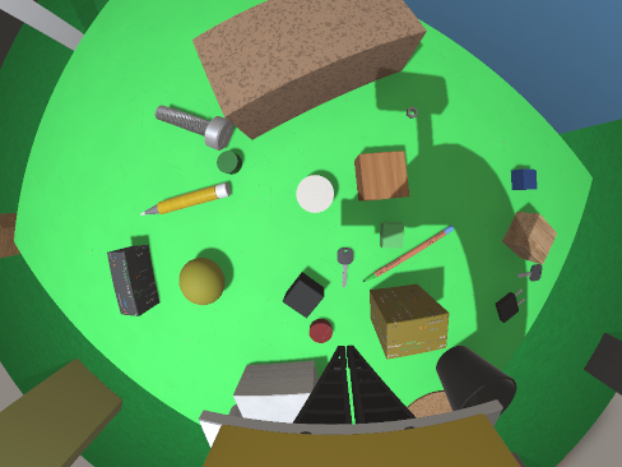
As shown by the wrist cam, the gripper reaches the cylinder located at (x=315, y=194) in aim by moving up.
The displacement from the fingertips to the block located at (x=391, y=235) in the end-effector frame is 6 centimeters right, 4 centimeters up and 16 centimeters forward.
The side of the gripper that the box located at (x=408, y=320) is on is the right.
